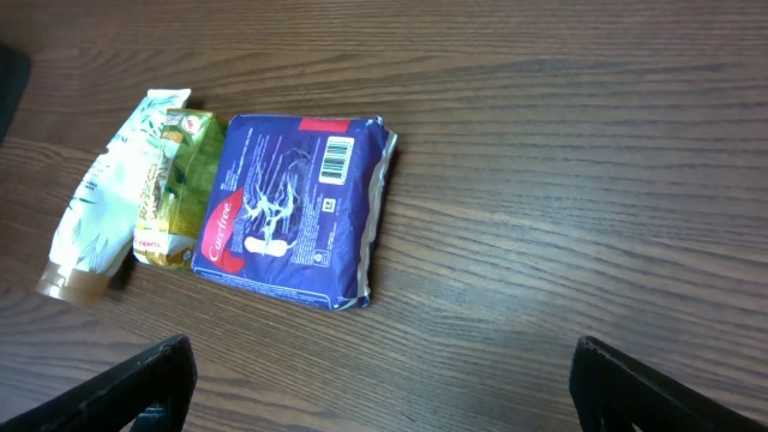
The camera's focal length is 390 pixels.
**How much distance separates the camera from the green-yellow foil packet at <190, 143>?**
The camera depth at the green-yellow foil packet at <190, 143> is 31.2 cm.

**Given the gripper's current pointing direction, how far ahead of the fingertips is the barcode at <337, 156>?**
In the gripper's forward direction, the gap from the tips to the barcode at <337, 156> measures 17.8 cm.

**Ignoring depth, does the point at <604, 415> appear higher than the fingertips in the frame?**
No.

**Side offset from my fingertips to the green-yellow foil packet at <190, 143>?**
The lateral move that lines the hand up with the green-yellow foil packet at <190, 143> is 15.5 cm to the left.

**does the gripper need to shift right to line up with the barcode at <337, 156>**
No.

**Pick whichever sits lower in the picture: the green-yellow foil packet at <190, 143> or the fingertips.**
The fingertips are lower in the picture.

